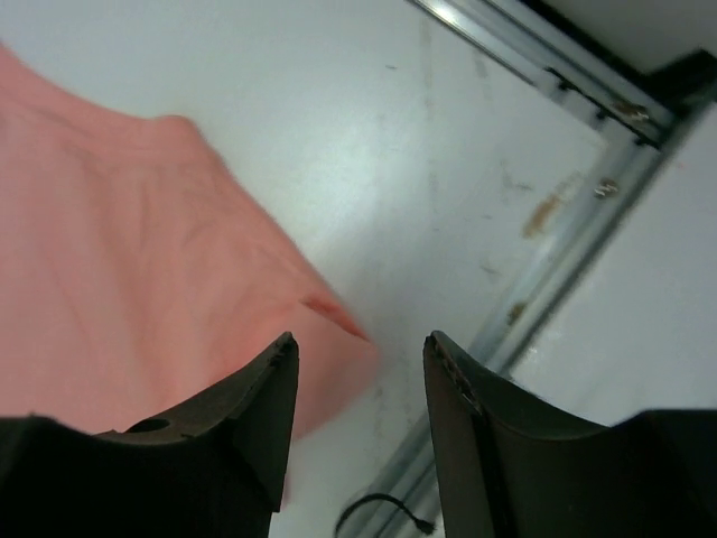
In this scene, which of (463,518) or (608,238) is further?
(608,238)

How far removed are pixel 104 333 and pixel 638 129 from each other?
347mm

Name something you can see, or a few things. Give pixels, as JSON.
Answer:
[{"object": "loose cable", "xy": [387, 497]}]

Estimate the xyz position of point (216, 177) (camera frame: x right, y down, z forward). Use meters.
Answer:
(-0.085, -0.055, 0.254)

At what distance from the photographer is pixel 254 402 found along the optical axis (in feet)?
0.29

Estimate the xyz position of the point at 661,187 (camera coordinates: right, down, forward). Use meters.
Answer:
(0.172, -0.049, 0.252)

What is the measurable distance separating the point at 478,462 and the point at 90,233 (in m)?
0.26

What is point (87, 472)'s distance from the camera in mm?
41

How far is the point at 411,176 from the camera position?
0.26 metres

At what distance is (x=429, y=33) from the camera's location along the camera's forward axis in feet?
0.80

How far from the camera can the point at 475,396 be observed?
8.9 cm

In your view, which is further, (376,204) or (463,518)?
(376,204)

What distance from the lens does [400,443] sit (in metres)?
0.28

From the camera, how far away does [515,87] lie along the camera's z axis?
0.25 m

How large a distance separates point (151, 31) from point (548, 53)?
229mm

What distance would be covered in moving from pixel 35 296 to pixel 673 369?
0.39 meters

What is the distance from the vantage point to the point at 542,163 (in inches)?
10.01
